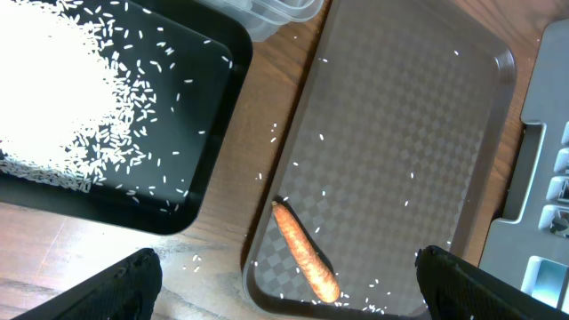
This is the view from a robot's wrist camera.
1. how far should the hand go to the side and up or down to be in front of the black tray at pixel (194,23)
Left: 8.1 cm, then up: 6.9 cm
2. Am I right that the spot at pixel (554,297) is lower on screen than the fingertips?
Yes
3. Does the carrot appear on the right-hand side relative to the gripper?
Yes
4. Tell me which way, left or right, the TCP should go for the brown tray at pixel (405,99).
Right
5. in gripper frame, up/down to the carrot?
Down: 16.4 cm
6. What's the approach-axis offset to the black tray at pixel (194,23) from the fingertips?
21.0 cm
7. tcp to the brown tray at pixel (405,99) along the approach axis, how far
27.9 cm
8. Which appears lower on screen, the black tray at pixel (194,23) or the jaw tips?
The jaw tips
